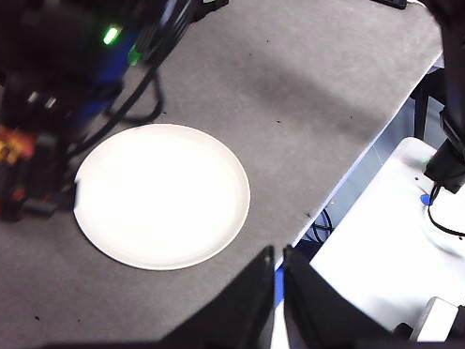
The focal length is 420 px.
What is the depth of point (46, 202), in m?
0.40
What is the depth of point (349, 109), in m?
0.68
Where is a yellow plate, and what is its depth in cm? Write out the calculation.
Position in the image: (162, 197)
Opposite edges: (75, 197), (249, 197)
Apparent span = 249 − 75 = 174 px
Actual span ≈ 19.8 cm
Depth = focal length × actual span / apparent span = 420 × 19.8 / 174 = 47.8 cm
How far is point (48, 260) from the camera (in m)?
0.45
